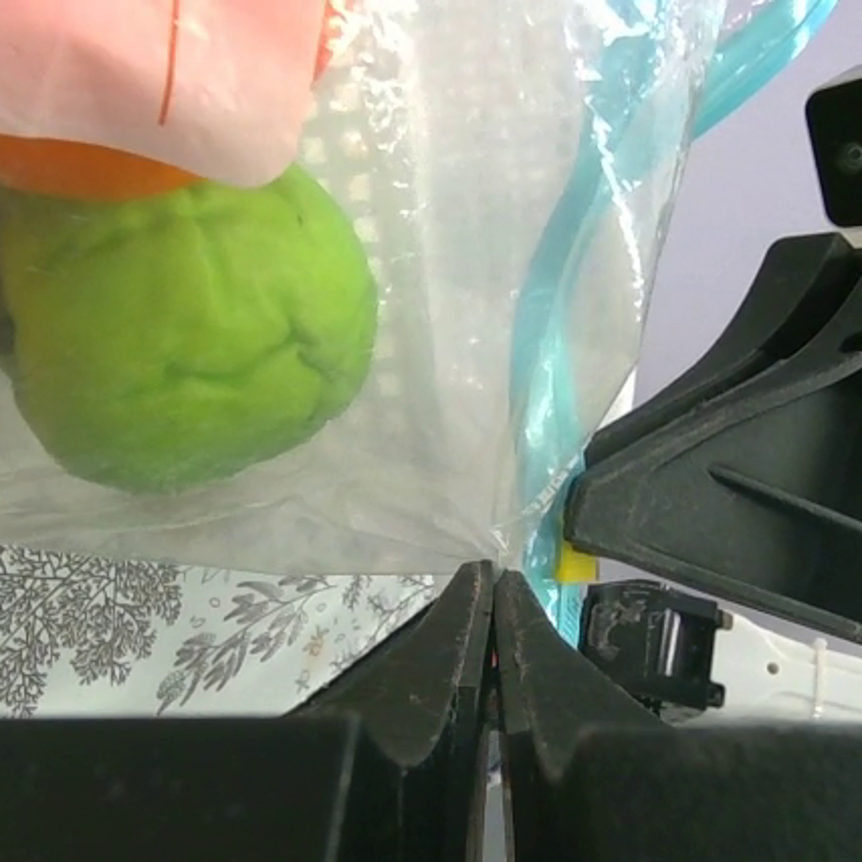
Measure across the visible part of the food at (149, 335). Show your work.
Actual span ≈ 5.9 cm
Edges: (10, 346), (374, 319)
Apparent span = √((374 − 10)² + (346 − 319)²) = 365 px
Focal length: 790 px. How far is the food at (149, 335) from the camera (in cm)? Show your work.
Depth = focal length × actual span ÷ apparent span = 790 × 5.9 ÷ 365 = 12.8 cm
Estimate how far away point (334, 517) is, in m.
0.162
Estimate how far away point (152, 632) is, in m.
0.260
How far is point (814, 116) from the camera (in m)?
0.225
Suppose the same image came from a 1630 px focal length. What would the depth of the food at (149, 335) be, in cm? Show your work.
Depth = focal length × actual span ÷ apparent span = 1630 × 5.9 ÷ 365 = 26.3 cm
